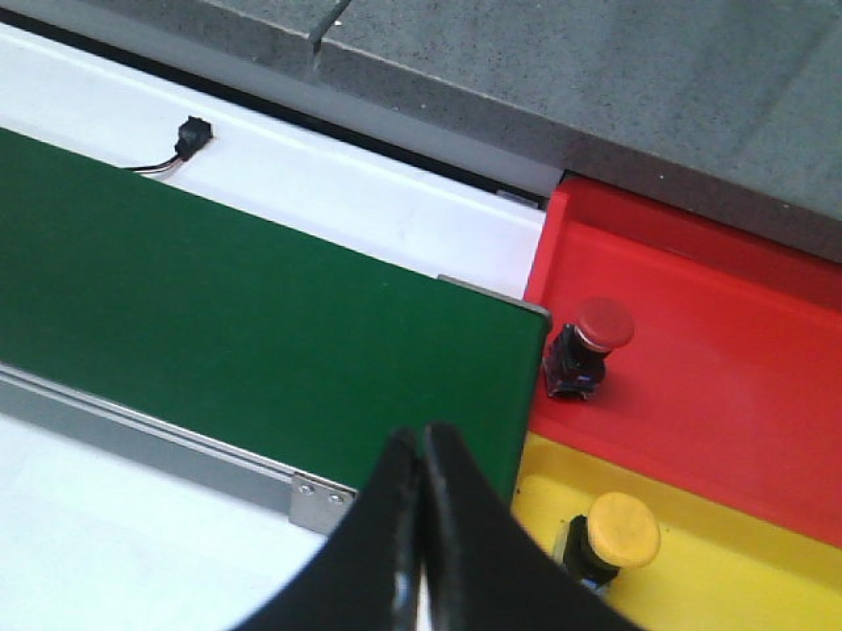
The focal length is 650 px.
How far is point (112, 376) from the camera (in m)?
0.34
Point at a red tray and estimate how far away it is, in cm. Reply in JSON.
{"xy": [717, 404], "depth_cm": 48.0}
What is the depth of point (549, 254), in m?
0.50
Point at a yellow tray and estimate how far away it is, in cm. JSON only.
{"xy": [729, 571], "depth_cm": 40.4}
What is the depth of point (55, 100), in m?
0.55
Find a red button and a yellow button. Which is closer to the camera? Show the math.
Red button: pixel (603, 322), depth ≈ 40.5 cm
Yellow button: pixel (624, 533), depth ≈ 32.8 cm
Compare the depths: 32.8 < 40.5
Answer: yellow button
